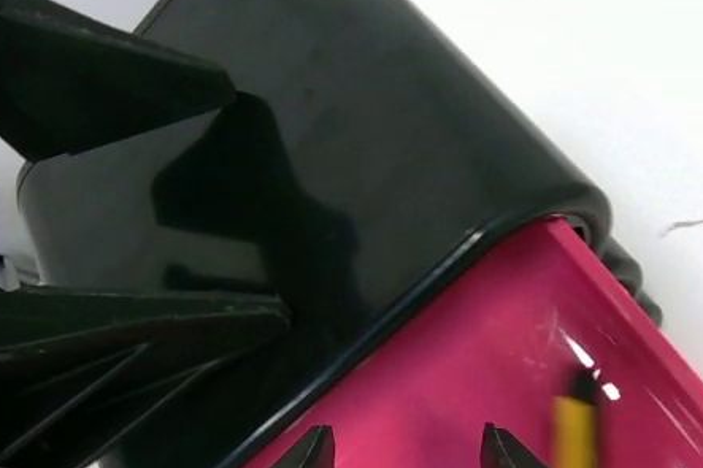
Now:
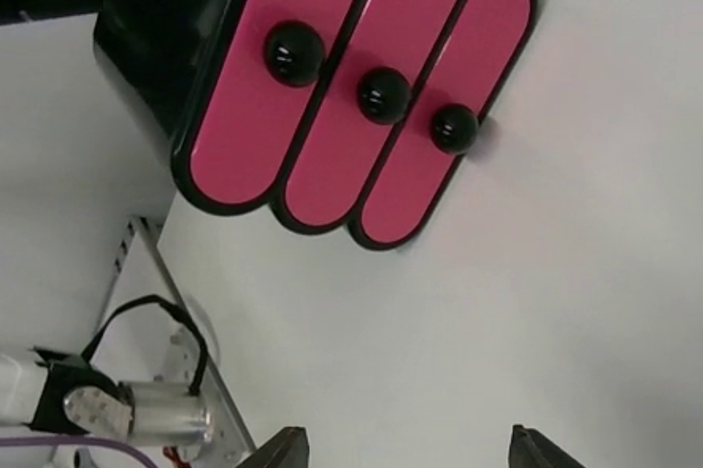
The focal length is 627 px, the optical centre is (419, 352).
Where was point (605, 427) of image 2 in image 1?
out of view
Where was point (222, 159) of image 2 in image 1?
out of view
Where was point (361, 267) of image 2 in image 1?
out of view
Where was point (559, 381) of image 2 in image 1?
out of view
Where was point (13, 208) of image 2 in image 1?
out of view
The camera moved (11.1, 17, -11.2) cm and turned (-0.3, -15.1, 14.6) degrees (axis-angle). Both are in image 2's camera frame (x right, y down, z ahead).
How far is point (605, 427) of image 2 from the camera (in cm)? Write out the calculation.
Same point in image 1: out of view, so can't triangulate
Estimated depth: about 33.5 cm
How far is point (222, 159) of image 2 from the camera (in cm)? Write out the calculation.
Same point in image 1: out of view, so can't triangulate
Estimated depth: about 32.9 cm
